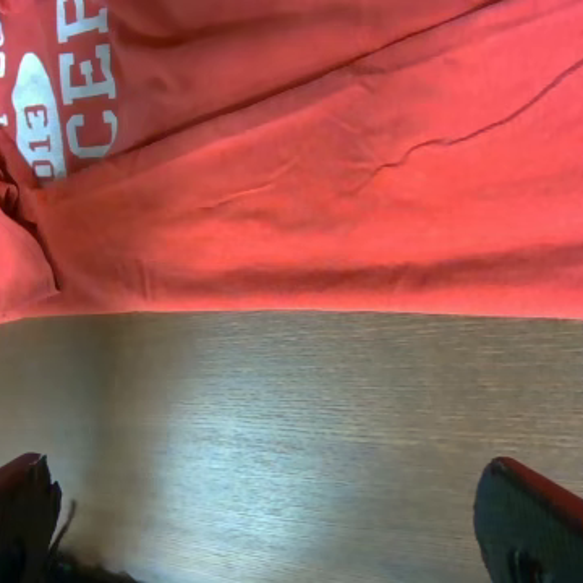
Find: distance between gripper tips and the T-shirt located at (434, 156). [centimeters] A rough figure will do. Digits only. 18
